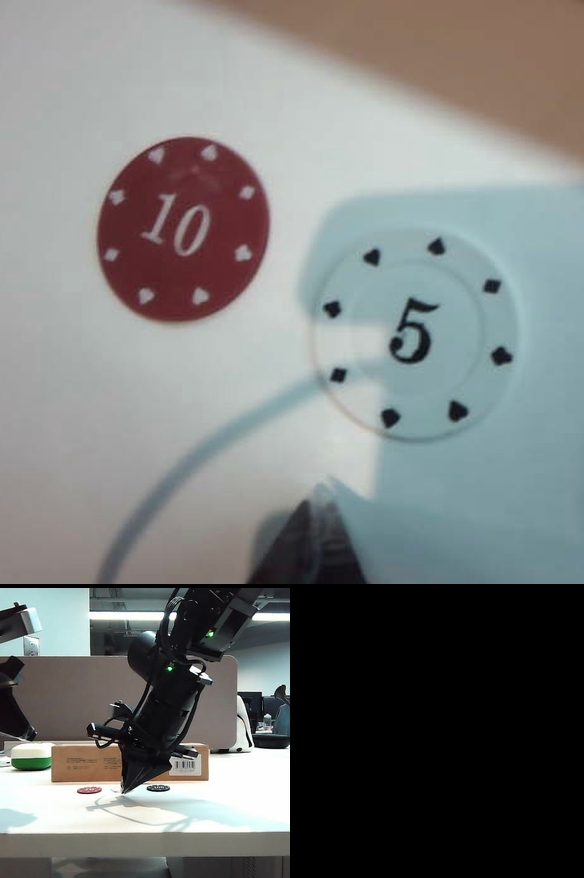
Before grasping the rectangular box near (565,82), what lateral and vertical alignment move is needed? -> Right by 4.4 centimeters, up by 5.7 centimeters
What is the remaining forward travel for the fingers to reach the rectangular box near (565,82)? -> 4.8 centimeters
